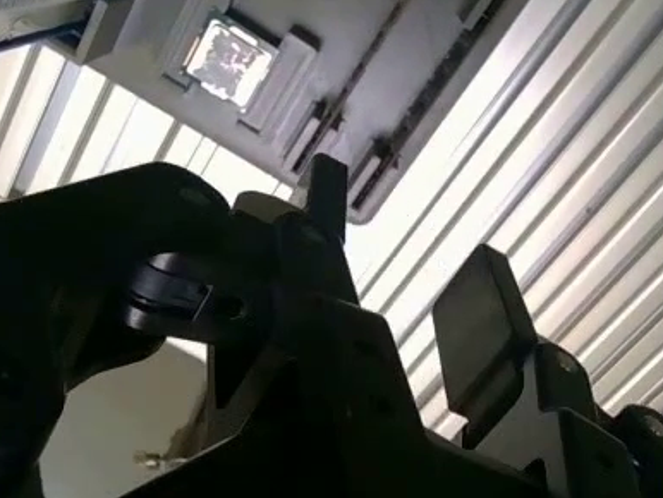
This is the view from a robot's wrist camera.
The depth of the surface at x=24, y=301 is 8 cm.
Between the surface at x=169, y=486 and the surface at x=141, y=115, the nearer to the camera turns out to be the surface at x=169, y=486.
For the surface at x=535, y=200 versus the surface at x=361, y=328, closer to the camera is the surface at x=361, y=328.
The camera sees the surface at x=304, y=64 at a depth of 33 cm.
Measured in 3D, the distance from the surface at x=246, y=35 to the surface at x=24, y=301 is 27 cm.
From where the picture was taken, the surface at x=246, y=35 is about 33 cm away.
